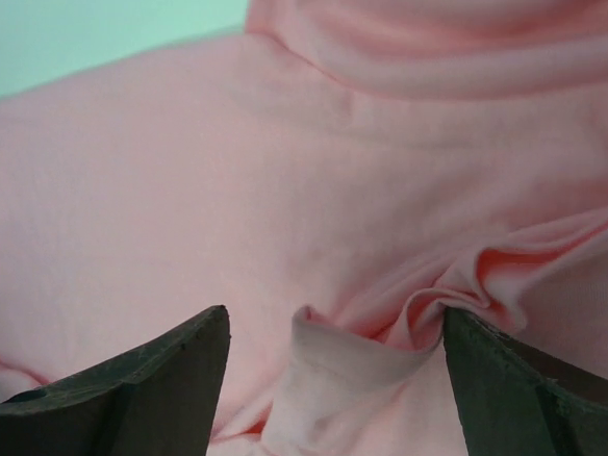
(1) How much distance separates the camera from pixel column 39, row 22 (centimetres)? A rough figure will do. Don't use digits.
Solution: Twenty-five centimetres
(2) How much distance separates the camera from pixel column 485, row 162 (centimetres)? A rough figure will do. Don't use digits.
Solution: Fourteen centimetres
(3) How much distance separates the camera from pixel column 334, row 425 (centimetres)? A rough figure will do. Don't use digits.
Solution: Eighteen centimetres
